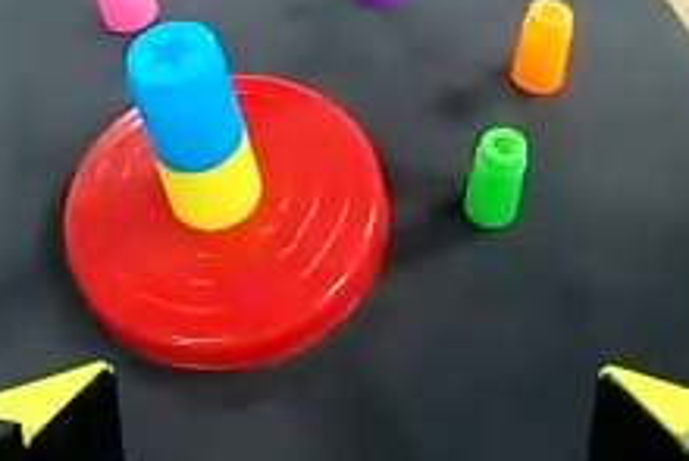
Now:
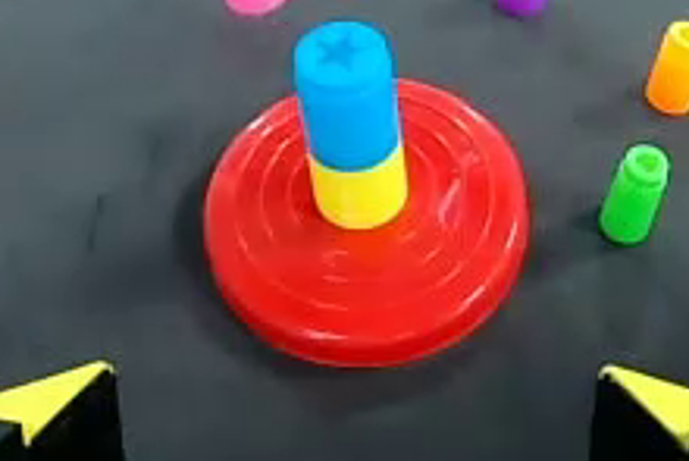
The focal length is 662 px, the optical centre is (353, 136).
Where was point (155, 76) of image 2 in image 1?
[20, 87]
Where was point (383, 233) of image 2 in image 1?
[237, 233]
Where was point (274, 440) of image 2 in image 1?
[145, 447]
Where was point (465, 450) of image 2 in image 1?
[334, 447]
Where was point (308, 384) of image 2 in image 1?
[174, 389]
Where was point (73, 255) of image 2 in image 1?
out of view
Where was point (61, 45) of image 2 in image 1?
out of view
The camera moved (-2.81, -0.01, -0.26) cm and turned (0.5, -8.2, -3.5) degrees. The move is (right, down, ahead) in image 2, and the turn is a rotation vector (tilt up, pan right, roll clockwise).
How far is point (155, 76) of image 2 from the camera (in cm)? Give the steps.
Same point in image 1: (20, 87)
Lens distortion: too large to triangulate
Depth by eye ≈ 45.2 cm
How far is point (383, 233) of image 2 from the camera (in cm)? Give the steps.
Same point in image 1: (237, 233)
Lens distortion: small
With the camera's turn undone = (237, 233) rotated by (-0.5, 8.2, 3.5) degrees = (327, 233)
Disparity in x = 327 − 383 = -56 px
Pixels from centre = 327 − 353 = -26 px
Depth = (focal length × move right − pixels from centre × move ahead) ÷ disparity = (662 × (-2.81) − (-26) × (-0.26)) ÷ (-56) = (-1860.22 − 6.76) ÷ (-56) = -1866.98 ÷ (-56) = 33.3 cm
